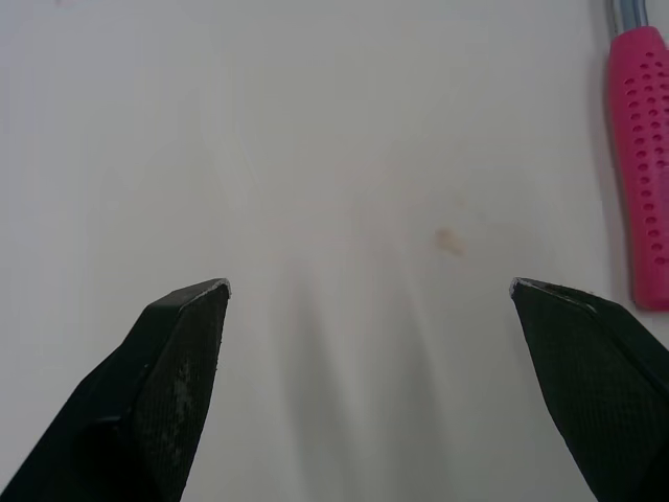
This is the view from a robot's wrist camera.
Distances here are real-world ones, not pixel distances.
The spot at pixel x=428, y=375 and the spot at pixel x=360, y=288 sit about 3.7 centimetres from each other.
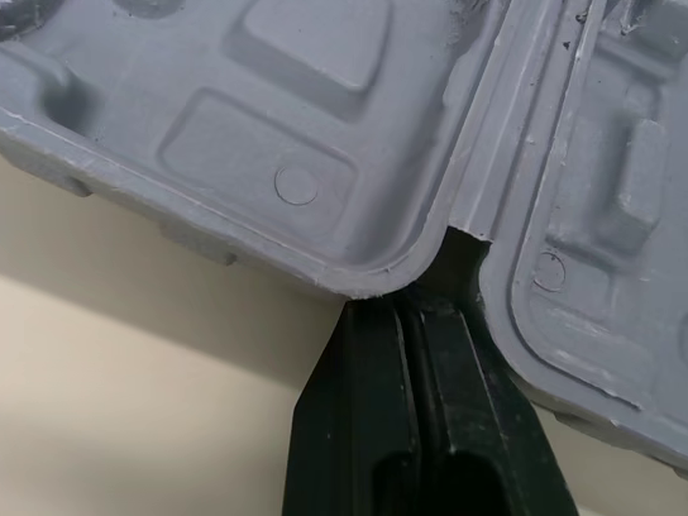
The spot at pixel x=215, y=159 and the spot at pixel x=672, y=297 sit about 9.6 centimetres from each other.
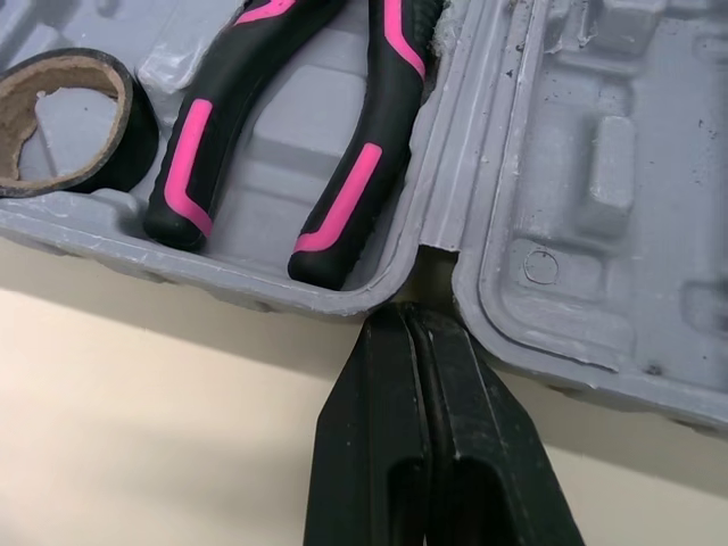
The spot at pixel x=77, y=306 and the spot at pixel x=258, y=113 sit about 6.2 centimetres from each other.
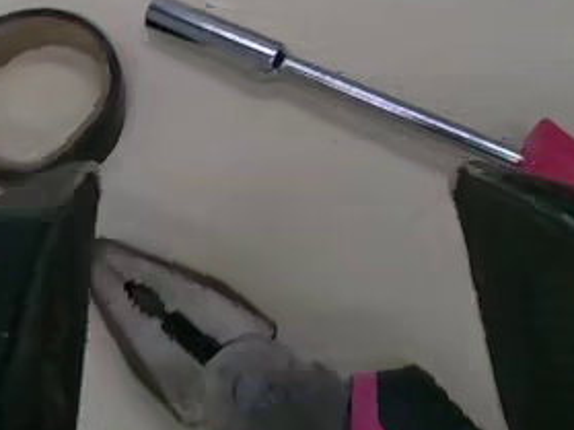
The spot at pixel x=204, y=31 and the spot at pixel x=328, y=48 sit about 2.7 centimetres from each other.
